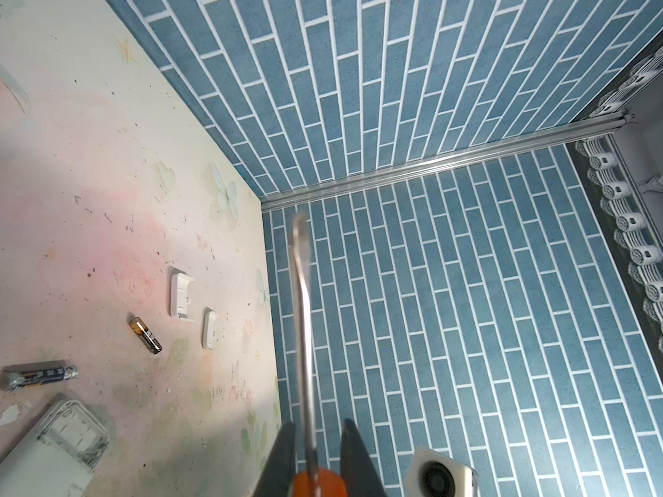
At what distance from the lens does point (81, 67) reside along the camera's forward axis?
273mm

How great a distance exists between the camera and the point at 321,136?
0.643 m

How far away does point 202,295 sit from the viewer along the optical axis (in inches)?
15.84

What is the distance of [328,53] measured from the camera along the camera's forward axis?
0.470 m

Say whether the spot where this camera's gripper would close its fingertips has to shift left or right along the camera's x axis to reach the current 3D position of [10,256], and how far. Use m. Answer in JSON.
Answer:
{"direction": "left", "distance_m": 0.215}

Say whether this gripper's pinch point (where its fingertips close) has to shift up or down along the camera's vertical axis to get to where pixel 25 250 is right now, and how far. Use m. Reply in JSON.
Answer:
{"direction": "up", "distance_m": 0.057}

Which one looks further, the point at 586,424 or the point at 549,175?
the point at 549,175

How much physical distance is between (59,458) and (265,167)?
2.076 feet

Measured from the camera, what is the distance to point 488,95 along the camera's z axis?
0.623 meters

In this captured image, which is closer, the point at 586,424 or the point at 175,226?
the point at 175,226

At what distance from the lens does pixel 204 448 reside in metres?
0.335

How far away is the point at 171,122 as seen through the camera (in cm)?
41.0

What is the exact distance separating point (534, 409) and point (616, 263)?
0.372 m

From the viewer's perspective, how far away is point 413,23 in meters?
0.455

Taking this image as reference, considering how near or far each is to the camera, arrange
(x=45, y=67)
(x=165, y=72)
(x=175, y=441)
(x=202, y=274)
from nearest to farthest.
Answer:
1. (x=45, y=67)
2. (x=175, y=441)
3. (x=202, y=274)
4. (x=165, y=72)

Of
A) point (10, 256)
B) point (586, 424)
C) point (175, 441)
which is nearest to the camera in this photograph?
point (10, 256)

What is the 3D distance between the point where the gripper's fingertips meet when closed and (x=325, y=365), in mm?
666

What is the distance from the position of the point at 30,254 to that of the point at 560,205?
965 mm

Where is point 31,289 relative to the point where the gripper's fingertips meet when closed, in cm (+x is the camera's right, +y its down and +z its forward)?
(-21.0, -3.1, 9.6)

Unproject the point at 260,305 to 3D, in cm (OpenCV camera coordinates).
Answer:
(-16.9, 12.7, 63.6)

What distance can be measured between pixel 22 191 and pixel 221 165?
0.384m

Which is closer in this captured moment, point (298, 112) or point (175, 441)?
point (175, 441)

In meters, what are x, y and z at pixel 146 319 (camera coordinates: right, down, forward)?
(-0.201, 0.073, 0.286)

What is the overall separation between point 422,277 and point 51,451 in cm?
71.3

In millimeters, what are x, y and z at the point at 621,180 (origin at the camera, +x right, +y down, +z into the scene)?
(701, -151, 737)

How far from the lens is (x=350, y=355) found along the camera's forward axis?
71.1 centimetres

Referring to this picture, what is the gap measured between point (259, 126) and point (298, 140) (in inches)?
3.68
